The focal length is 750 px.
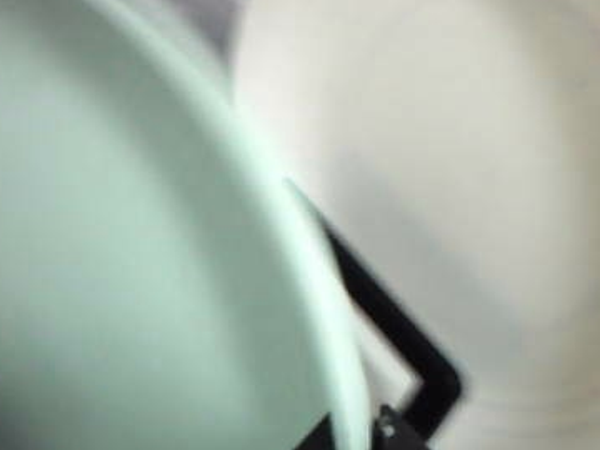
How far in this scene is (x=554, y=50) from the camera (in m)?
0.222

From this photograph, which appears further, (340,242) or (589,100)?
(340,242)

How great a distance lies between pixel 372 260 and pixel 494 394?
0.070 m

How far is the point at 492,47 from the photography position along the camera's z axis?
9.52 inches

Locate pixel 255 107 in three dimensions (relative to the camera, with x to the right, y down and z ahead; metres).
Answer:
(-0.017, -0.046, 0.305)

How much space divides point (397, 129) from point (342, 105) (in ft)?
0.084

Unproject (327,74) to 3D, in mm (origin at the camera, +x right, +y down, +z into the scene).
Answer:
(11, -57, 289)

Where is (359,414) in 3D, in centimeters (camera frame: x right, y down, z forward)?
(0.9, 2.9, 11.5)

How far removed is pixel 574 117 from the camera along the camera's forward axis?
0.223m

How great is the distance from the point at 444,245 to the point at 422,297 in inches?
0.85

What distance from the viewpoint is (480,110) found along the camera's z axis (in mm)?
250

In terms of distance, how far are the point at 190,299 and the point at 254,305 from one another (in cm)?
1.8

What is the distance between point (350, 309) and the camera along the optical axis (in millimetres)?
264

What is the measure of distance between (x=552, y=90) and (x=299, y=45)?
10.2cm

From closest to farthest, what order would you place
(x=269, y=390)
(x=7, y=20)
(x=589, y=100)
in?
(x=269, y=390) < (x=7, y=20) < (x=589, y=100)

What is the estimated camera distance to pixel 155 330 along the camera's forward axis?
0.547 feet

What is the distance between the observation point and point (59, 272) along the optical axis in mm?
181

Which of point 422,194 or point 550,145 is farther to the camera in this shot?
point 422,194

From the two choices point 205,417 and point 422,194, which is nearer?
point 205,417

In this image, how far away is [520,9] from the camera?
22.8cm

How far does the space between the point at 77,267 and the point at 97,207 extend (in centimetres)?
1.5

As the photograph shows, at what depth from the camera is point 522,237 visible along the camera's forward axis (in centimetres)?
24.5

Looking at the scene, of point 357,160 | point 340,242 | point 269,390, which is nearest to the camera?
point 269,390
